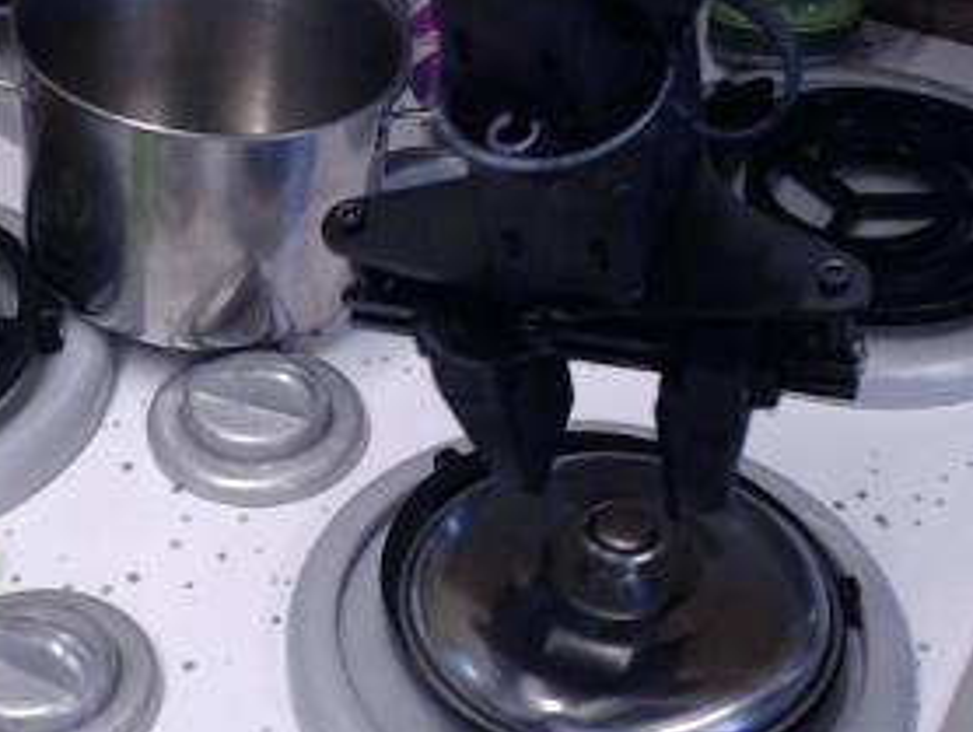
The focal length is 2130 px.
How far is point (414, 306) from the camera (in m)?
0.417
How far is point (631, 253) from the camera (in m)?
0.370
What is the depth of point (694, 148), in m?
0.394
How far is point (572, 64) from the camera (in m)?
0.332
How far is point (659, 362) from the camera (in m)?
0.406
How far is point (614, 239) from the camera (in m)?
0.368
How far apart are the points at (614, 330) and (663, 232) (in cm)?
2.6
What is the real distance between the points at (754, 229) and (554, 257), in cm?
3.8
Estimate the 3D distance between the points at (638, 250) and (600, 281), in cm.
1.2
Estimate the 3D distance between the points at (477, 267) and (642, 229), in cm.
3.8
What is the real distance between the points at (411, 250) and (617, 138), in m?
0.065
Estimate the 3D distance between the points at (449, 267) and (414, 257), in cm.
0.8
